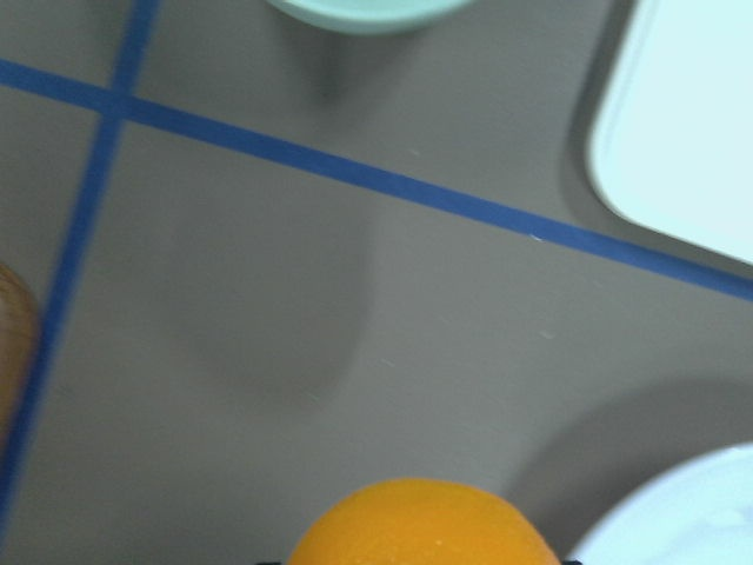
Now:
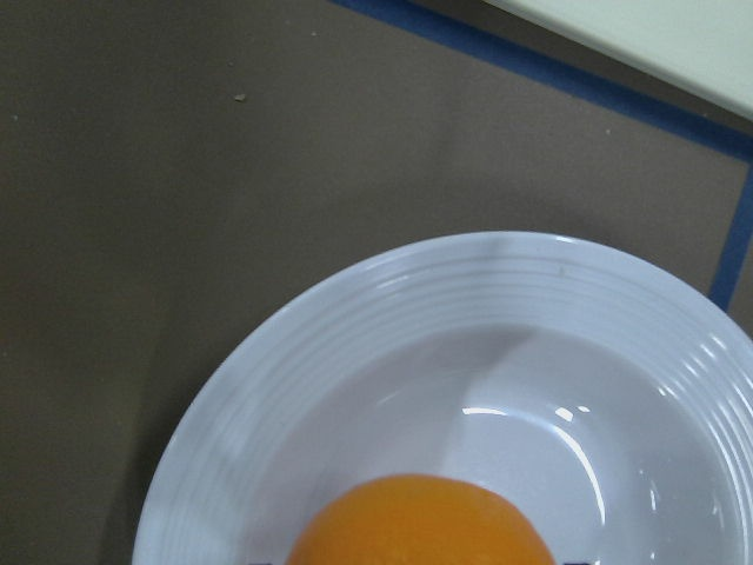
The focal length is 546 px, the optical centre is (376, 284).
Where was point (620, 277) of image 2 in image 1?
out of view
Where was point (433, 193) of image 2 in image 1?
[694, 396]
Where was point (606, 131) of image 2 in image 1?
out of view
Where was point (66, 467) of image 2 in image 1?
out of view
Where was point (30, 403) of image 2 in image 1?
out of view
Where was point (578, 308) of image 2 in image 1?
out of view
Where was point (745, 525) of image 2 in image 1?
out of view
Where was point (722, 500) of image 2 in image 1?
out of view
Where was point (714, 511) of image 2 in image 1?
out of view
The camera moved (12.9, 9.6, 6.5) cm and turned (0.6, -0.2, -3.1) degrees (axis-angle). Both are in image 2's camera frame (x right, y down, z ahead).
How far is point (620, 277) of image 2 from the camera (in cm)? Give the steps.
Match in image 1: out of view, so can't triangulate
Depth by eye ~ 16.4 cm
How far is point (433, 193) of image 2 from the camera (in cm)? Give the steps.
Match in image 1: (694, 396)
Lens distortion: small
Corrected for the turn = (694, 396) rotated by (-0.6, 0.2, 3.1) degrees = (691, 419)
Shift in x = 691 - 433 = 258 px
Pixels from centre = 691 - 376 = 315 px
Depth = (focal length * move right - pixels from centre * move ahead) / shift = (546 * 12.9 - 315 * 6.5) / 258 = (7043.4 - 2047.5) / 258 = 4995.9 / 258 = 19.4 cm
